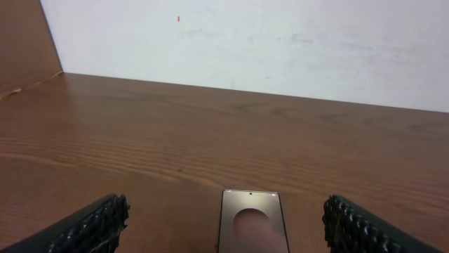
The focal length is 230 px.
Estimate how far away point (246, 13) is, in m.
0.52
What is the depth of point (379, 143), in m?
0.44
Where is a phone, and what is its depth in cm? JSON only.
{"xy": [251, 232], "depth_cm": 26.4}
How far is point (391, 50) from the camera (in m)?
0.53
